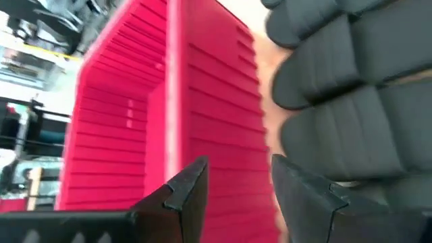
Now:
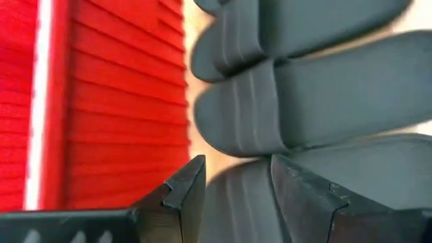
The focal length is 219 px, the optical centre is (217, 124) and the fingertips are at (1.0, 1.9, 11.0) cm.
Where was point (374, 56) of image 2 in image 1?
out of view
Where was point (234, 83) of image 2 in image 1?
[328, 108]
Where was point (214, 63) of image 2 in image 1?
[299, 92]
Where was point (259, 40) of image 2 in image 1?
[356, 67]
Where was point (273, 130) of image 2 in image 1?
[387, 153]
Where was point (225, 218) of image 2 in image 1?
out of view
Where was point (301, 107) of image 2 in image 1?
[408, 129]
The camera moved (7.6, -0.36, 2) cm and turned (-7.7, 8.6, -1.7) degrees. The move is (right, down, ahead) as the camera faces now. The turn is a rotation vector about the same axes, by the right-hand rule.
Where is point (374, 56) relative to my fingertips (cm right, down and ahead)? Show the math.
Match in image 1: out of view, so can't triangulate
Depth by eye ≈ 20.6 cm
Right of the camera = (x - centre x) * depth / focal length = (374 - 217) * 20.6 / 219 = 14.8 cm
Down from the camera = (y - centre y) * depth / focal length = (56 - 124) * 20.6 / 219 = -6.4 cm
Offset = (right, down, depth) - fingertips = (14.8, -6.4, 20.6) - (1.0, 1.9, 11.0) = (13.8, -8.3, 9.6) cm
Between the fingers? no
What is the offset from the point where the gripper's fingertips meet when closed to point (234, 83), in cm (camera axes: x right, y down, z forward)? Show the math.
Match in image 1: (328, 108)
Lens distortion: small
With the camera's turn undone = (328, 108) rotated by (7.7, -8.6, 1.7) degrees = (292, 83)
Disparity in x = 292 - 234 = 58 px
Pixels from centre = 292 - 217 = 75 px
Depth = (focal length * move right - pixels from centre * move ahead) / disparity = (219 * 7.6 - 75 * 2) / 58 = (1664.4 - 150) / 58 = 1514.4 / 58 = 26.1 cm
Right of the camera = (x - centre x) * depth / focal length = (234 - 217) * 26.1 / 219 = 2.0 cm
Down from the camera = (y - centre y) * depth / focal length = (83 - 124) * 26.1 / 219 = -4.9 cm
Offset = (right, down, depth) - fingertips = (2.0, -4.9, 26.1) - (1.0, 1.9, 11.0) = (1.0, -6.8, 15.1) cm
Between the fingers? no
